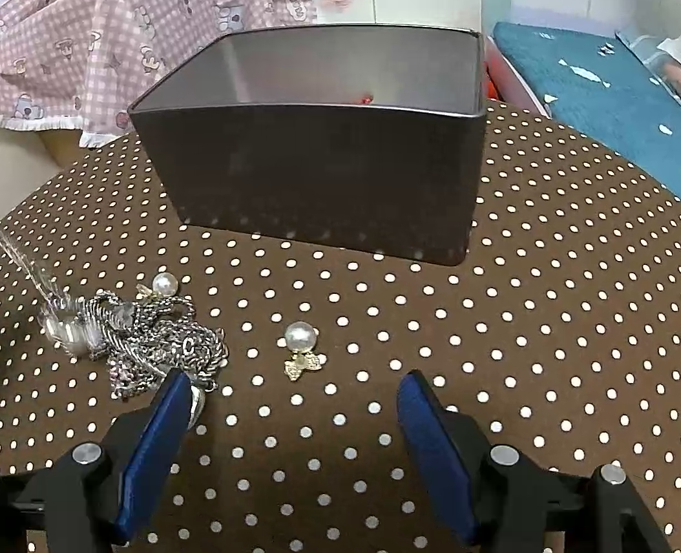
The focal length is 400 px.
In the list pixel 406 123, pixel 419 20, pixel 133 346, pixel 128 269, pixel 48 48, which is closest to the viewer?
pixel 406 123

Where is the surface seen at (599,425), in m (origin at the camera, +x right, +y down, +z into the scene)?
(0.092, 0.051, 0.111)

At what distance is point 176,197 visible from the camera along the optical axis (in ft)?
0.585

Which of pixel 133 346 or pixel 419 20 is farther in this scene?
pixel 419 20

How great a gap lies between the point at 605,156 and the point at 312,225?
0.187 meters

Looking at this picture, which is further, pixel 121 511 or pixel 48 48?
pixel 48 48

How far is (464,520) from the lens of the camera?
0.211 ft

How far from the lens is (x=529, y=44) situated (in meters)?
0.972

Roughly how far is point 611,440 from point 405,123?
12.7 cm

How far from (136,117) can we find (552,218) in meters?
0.192

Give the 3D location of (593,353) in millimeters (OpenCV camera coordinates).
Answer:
(97, 29, 128)

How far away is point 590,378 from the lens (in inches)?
4.80

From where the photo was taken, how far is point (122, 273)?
17.6 cm

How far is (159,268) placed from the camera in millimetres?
175

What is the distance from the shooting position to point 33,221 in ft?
0.717

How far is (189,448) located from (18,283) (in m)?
0.162

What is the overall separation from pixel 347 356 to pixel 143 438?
0.257 ft

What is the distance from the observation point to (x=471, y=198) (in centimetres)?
13.3

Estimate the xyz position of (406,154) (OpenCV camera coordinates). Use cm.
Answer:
(2.2, -3.9, 12.4)

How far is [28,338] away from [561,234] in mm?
266

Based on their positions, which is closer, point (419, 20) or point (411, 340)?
point (411, 340)

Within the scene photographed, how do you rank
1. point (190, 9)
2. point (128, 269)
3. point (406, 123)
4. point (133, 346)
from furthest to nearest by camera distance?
point (190, 9) → point (128, 269) → point (133, 346) → point (406, 123)

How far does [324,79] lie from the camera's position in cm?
20.4
